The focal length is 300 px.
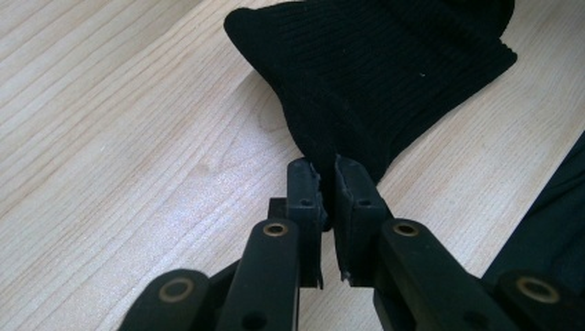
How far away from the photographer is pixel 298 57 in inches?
5.00

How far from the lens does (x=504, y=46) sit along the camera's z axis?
0.161 metres

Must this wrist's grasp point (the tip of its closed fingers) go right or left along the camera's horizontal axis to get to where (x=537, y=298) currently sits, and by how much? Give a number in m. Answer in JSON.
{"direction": "right", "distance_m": 0.033}

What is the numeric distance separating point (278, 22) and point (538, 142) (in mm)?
150

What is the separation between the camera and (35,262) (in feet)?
0.439

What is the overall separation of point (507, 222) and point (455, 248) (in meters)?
0.031

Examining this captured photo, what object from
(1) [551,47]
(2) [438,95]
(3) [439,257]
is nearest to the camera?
(3) [439,257]

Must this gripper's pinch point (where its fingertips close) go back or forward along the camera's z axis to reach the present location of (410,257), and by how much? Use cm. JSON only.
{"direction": "back", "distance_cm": 5.3}

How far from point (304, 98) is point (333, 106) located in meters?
0.014

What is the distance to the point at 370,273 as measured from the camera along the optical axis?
3.10 inches

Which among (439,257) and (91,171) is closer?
(439,257)

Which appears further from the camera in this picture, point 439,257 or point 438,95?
point 438,95

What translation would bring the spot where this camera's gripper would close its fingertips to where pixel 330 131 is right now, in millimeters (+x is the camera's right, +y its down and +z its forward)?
(5, -21, 3)

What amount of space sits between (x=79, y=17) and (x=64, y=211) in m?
0.104

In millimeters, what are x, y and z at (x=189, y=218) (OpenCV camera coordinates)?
(-49, 25, 142)

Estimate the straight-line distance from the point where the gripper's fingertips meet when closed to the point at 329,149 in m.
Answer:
0.017

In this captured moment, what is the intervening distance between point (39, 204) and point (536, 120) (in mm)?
256

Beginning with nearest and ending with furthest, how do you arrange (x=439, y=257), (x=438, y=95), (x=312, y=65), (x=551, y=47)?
(x=439, y=257)
(x=312, y=65)
(x=438, y=95)
(x=551, y=47)

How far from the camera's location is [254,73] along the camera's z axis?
0.159 meters

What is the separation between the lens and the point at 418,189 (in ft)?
0.494

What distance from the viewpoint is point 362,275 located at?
0.079 metres

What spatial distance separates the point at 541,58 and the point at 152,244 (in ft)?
0.762

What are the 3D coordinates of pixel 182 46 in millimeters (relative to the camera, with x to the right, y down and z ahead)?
(-59, -64, 160)

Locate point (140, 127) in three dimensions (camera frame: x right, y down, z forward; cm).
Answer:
(-7.7, -1.9, 15.0)

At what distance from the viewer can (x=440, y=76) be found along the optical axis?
0.152 metres

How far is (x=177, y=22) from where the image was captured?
16.3 cm
